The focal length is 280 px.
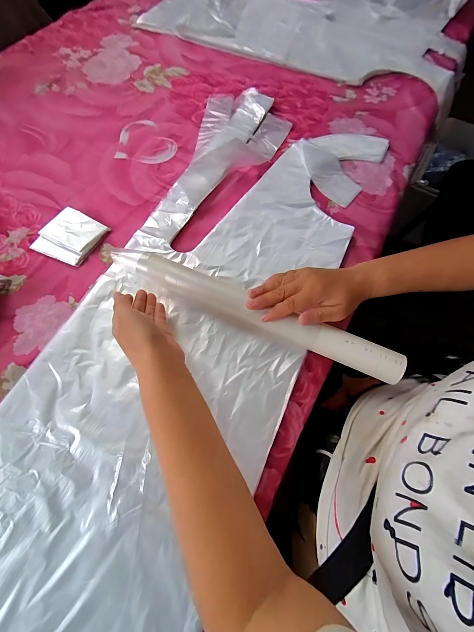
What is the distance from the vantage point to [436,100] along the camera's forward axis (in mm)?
592

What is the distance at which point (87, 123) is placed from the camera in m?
0.534

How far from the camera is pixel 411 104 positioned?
23.15 inches

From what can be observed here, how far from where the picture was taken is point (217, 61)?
0.634 metres

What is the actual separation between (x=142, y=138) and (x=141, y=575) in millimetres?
650

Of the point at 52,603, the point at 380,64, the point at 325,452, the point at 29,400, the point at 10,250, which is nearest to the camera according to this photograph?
the point at 52,603

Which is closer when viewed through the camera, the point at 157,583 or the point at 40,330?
the point at 157,583

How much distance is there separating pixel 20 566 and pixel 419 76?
1064 millimetres

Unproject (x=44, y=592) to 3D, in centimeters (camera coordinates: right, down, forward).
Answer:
(-17.8, 25.5, 25.6)

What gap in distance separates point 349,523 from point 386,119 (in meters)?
0.707

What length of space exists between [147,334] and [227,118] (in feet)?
1.620

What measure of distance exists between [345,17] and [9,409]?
3.554ft

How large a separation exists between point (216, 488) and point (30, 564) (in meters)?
0.213

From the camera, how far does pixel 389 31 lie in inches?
26.76

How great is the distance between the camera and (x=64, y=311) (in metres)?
0.382

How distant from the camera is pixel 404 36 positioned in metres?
0.672

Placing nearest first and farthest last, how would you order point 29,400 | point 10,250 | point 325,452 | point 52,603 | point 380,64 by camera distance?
1. point 52,603
2. point 29,400
3. point 325,452
4. point 10,250
5. point 380,64

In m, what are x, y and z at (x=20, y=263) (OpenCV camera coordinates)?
(-0.319, -0.078, 0.409)

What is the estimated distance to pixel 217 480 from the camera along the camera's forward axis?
0.724 ft

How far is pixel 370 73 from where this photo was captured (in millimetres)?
618

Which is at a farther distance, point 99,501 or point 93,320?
point 93,320

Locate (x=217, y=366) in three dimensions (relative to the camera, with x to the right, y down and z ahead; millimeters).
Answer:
(-25, 64, 354)

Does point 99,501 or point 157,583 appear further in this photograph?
point 99,501
